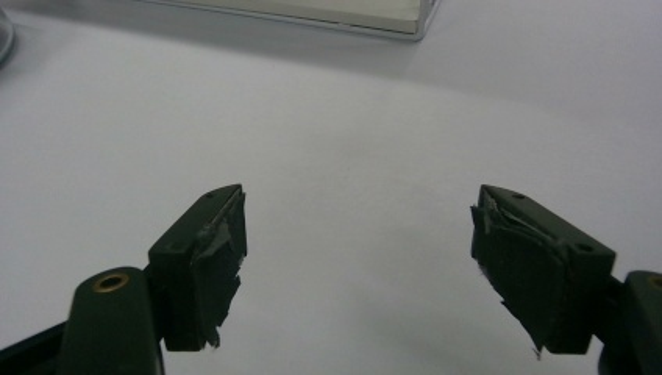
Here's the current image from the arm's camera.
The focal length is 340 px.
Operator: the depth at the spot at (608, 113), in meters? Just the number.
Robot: 0.192
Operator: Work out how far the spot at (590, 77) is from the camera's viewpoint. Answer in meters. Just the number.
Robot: 0.208
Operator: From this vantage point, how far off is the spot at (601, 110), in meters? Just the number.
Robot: 0.194
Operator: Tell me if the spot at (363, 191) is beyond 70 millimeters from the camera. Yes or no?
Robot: yes
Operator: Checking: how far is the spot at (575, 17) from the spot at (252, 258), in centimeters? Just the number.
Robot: 27.3
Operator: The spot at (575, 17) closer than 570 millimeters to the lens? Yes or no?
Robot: yes
